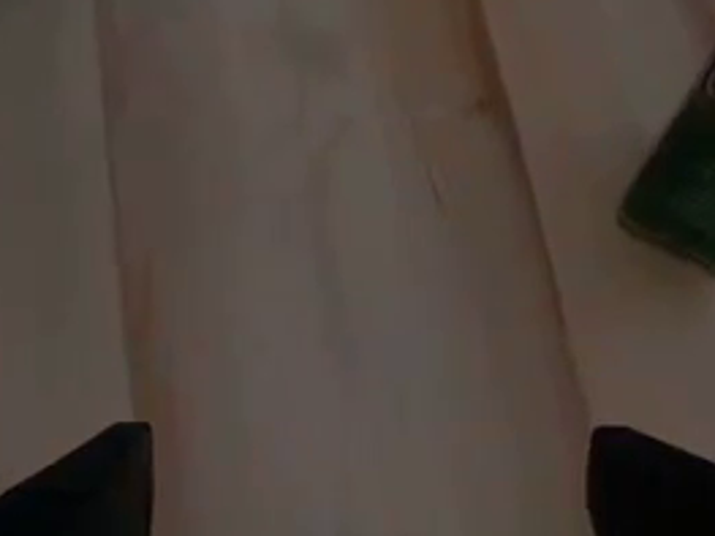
**How far are the spot at [197, 115] and the spot at [50, 360] from each other?
1) 21.7 cm
2) 104.6 cm
3) 47.6 cm
4) 9.9 cm**
4

**I'd like the distance from the camera to the spot at [23, 297].
1) 47.3 cm
2) 28.7 cm**
2

**Along the viewing direction, how far away is the spot at [104, 384]?
1) 6.6 cm
2) 56.5 cm
3) 27.7 cm
4) 13.6 cm**
3

